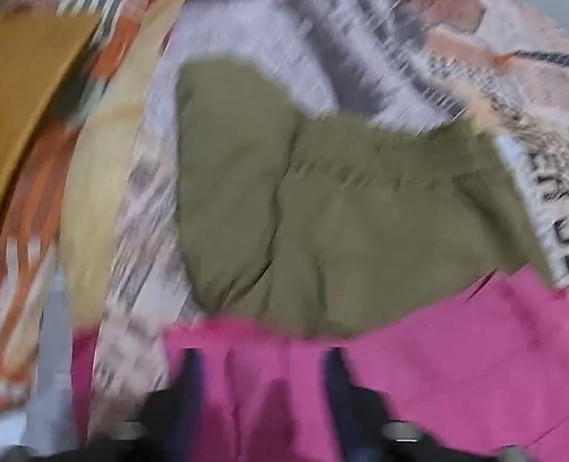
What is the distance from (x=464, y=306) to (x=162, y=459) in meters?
0.187

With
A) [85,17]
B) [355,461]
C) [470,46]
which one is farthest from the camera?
[470,46]

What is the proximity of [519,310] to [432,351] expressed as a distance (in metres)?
0.062

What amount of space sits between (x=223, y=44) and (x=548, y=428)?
39.5cm

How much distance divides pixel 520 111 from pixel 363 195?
305mm

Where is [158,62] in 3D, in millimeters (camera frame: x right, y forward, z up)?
(-113, 314, 157)

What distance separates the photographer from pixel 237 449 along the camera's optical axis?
154mm

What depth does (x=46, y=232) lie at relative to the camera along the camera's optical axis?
274 millimetres

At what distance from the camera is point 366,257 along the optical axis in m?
0.227

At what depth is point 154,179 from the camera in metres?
0.247

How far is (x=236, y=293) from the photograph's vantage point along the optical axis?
7.69 inches

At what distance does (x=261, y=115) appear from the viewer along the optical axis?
0.794ft

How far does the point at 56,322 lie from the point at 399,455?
0.239m

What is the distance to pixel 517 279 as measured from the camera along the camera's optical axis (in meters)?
0.199

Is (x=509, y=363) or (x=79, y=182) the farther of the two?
(x=79, y=182)

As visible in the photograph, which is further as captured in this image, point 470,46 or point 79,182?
point 470,46

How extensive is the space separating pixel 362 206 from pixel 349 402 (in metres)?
0.169

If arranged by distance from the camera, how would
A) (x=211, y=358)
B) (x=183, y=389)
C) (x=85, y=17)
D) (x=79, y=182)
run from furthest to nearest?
(x=85, y=17) > (x=79, y=182) > (x=211, y=358) > (x=183, y=389)

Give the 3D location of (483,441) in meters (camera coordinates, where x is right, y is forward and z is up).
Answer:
(0.110, 0.163, -0.110)

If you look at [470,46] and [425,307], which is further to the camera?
[470,46]

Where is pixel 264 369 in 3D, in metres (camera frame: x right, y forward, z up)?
(-0.009, 0.172, -0.065)

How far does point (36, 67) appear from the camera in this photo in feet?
1.049

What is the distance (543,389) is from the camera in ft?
0.575
